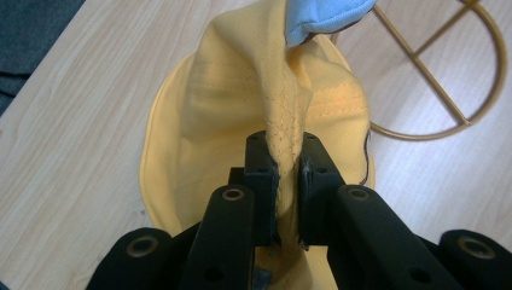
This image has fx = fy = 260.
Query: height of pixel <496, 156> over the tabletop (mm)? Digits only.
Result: 0
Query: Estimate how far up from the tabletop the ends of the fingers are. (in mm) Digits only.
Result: 143
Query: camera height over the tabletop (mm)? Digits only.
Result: 256
